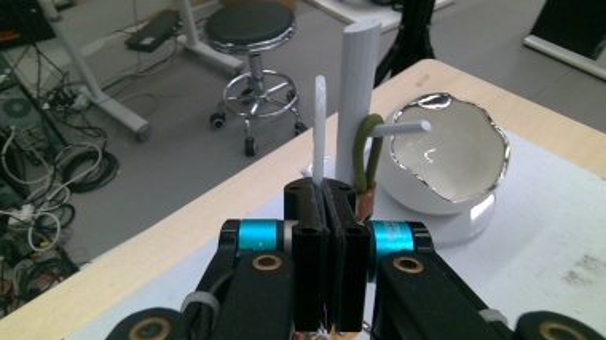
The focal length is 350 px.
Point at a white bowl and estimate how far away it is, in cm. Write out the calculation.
Location: (442, 168)
Opposite edges: (424, 213), (464, 101)
Apparent size = √((464 − 424)² + (213 − 101)²) = 119 px
Physical size ≈ 13.2 cm
Depth = focal length × physical size ÷ apparent size = 350 × 13.2 ÷ 119 = 38.8 cm
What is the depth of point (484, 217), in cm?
39.0
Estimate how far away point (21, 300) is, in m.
1.063
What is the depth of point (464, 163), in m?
0.393
